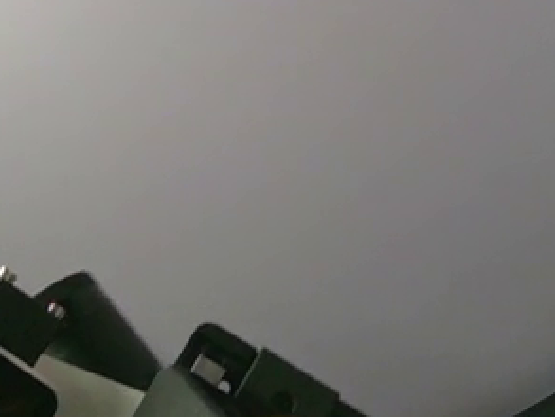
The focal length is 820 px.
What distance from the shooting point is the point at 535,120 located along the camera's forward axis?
0.837 metres

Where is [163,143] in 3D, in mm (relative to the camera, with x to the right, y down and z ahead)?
(-103, -60, 735)

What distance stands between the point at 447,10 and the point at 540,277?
29.7 centimetres

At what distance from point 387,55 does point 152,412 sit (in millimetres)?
615

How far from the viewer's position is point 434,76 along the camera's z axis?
2.611 feet

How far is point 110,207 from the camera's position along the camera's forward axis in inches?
28.93

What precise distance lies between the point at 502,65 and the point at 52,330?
67.3 centimetres

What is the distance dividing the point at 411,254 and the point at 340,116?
0.524ft

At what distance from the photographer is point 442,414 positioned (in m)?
0.870

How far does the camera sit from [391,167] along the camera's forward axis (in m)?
0.802

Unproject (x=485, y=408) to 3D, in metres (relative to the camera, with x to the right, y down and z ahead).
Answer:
(0.216, 0.207, 0.883)

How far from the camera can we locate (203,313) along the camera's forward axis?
779mm

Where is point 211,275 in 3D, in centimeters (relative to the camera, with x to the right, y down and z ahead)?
(-6.3, 6.2, 77.4)

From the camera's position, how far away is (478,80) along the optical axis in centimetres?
81.0

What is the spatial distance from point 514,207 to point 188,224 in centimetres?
33.7

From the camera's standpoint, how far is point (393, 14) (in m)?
0.770

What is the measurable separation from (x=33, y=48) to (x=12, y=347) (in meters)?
0.514

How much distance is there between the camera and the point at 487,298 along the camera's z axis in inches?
33.88
